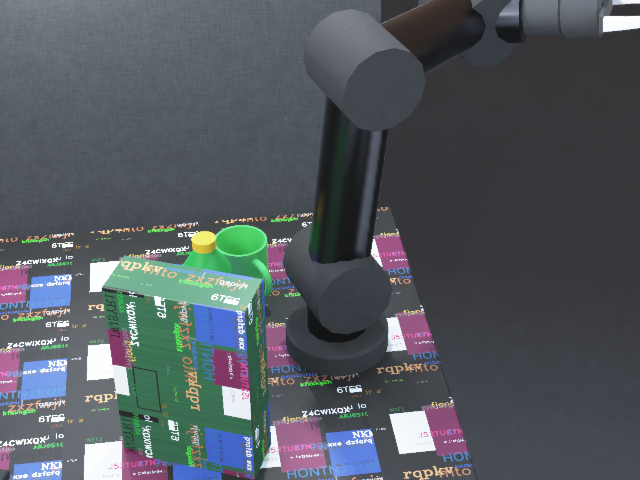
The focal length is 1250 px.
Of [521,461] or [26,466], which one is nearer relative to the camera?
[26,466]

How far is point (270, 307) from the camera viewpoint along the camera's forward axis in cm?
168.8

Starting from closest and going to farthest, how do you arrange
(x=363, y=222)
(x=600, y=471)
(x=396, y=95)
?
(x=396, y=95)
(x=363, y=222)
(x=600, y=471)

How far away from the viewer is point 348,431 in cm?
149.2

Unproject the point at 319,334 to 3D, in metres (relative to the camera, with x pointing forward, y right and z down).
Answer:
(1.573, -0.001, 0.119)

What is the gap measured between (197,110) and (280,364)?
0.52 metres

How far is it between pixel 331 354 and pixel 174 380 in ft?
0.82

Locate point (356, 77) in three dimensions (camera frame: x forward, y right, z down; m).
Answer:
(1.342, 0.039, -0.175)

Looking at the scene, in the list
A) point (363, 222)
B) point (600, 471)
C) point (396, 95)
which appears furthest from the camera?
point (600, 471)

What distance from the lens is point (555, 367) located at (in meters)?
2.67

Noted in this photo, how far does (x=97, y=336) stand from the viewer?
5.387ft

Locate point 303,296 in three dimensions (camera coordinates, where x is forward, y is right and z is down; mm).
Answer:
(1548, -20, 70)

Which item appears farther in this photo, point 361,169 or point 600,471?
point 600,471

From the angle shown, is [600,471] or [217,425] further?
[600,471]

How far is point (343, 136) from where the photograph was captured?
1414 millimetres

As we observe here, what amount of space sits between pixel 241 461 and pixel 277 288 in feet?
1.17

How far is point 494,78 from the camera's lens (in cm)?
373.0

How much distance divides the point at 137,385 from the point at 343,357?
0.923ft

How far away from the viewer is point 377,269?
1.51m

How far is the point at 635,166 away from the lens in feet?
10.89

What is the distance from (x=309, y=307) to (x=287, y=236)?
11.65 inches

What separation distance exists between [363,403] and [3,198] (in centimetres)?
76.5

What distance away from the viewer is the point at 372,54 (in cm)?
133.4
